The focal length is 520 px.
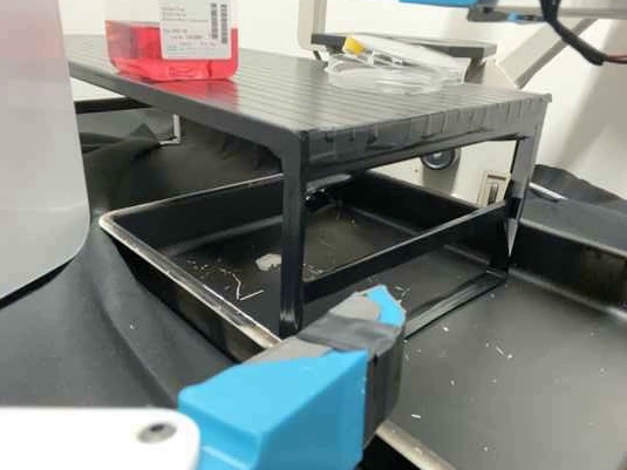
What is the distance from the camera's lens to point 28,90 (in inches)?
13.29

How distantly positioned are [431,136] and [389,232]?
216 millimetres

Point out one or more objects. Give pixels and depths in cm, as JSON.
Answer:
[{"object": "dish", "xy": [394, 68], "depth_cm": 35.3}]

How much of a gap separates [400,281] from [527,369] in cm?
11.9

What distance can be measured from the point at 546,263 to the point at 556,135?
0.321m

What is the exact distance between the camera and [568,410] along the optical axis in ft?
0.947

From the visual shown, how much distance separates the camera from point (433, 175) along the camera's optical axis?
577mm

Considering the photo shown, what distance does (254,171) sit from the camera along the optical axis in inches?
25.20

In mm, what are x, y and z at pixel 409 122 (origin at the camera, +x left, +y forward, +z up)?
(-49, 271, 58)

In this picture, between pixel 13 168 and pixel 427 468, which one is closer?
pixel 427 468

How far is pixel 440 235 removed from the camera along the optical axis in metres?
0.336

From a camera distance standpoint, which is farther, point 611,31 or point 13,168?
point 611,31

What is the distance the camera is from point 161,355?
0.929ft

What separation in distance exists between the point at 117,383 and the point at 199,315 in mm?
59

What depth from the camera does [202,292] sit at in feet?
1.043

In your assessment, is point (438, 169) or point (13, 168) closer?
point (13, 168)

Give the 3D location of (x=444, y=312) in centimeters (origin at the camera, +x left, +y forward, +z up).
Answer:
(-9.2, 36.7, -5.4)

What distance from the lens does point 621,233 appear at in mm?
513
